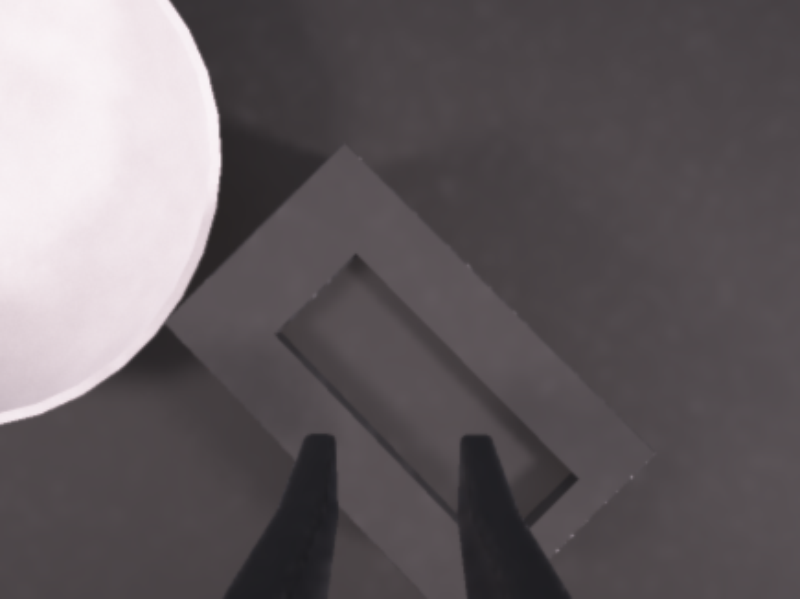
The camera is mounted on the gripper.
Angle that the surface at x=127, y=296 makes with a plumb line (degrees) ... 53
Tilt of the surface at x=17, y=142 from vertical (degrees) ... 90
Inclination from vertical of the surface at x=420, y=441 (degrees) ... 90
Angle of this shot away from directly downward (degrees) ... 4
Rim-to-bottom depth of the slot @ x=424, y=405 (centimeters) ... 0.8
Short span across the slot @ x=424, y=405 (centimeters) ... 3.0
